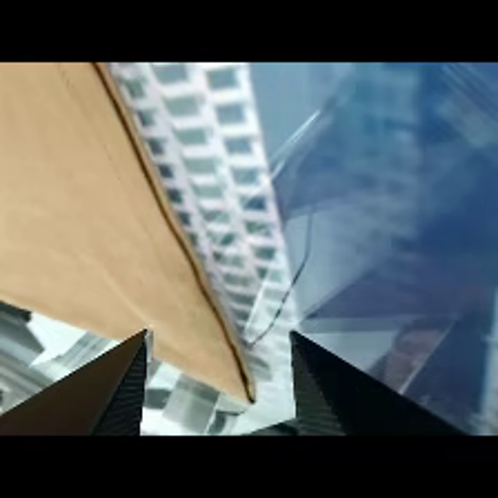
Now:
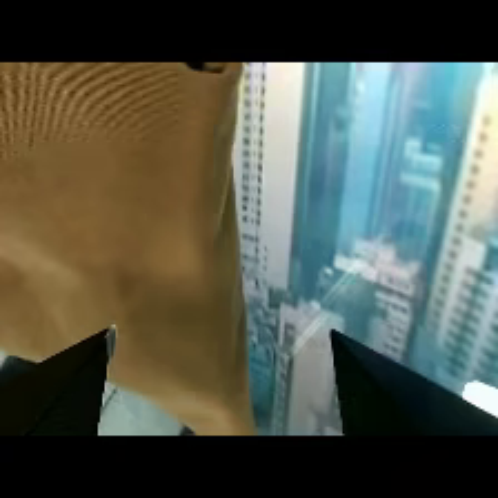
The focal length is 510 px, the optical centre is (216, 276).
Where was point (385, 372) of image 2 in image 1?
on the gripper
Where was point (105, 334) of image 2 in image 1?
on the gripper
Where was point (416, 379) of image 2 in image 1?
on the gripper
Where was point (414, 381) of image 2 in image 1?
on the gripper
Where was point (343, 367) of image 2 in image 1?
on the gripper
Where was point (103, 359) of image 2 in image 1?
on the gripper
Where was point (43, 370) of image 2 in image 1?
on the gripper
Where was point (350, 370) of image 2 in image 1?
on the gripper
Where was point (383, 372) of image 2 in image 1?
on the gripper
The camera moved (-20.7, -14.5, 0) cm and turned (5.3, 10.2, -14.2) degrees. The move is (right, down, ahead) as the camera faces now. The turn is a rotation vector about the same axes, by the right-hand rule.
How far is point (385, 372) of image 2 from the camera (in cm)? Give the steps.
Match in image 1: it moves with the camera, so can't triangulate
Depth by eye ≈ 15.8 cm
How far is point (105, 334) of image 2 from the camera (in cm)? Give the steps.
Match in image 1: it moves with the camera, so can't triangulate
Depth by eye ≈ 18.8 cm
